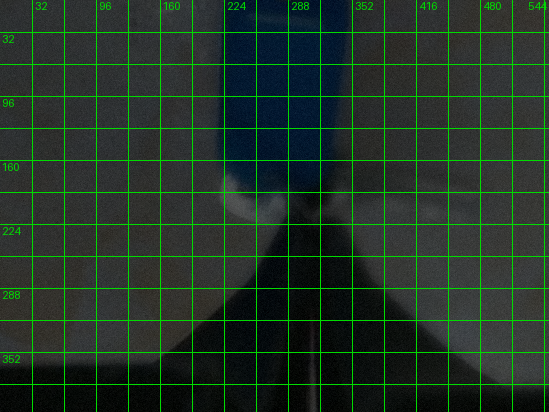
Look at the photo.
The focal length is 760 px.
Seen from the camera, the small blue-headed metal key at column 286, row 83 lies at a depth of 0.14 m.
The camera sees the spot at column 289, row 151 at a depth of 0.14 m.
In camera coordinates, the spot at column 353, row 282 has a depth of 0.11 m.
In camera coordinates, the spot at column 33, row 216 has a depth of 0.17 m.
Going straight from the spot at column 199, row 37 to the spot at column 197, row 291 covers 0.06 m.
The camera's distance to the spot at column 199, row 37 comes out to 0.13 m.
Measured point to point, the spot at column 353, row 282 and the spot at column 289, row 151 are 0.04 m apart.
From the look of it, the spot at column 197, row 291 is 0.18 m from the camera.
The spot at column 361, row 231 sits 0.16 m from the camera.
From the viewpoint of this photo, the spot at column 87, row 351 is 0.19 m away.
